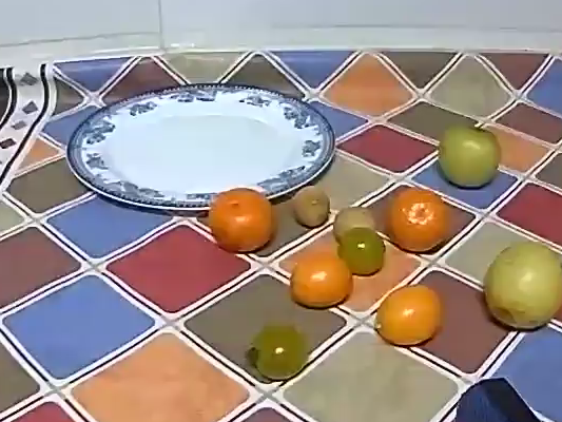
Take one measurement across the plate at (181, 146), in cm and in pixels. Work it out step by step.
Physical size ≈ 21.5 cm
Edge pixels: (69, 147), (333, 147)
Apparent size = 333 - 69 = 264 px
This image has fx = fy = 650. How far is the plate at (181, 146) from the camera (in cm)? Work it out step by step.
Depth = focal length × physical size / apparent size = 650 × 21.5 / 264 = 52.9 cm
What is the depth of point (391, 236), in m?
0.41
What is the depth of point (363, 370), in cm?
32.1
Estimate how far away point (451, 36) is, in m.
0.62
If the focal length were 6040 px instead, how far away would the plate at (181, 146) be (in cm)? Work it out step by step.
Depth = focal length × physical size / apparent size = 6040 × 21.5 / 264 = 491.9 cm
